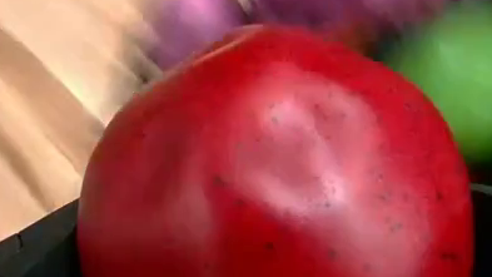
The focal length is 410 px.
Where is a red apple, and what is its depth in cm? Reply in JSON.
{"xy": [279, 189], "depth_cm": 6.3}
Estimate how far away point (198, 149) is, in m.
0.07
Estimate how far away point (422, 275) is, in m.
0.06
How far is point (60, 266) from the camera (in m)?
0.07
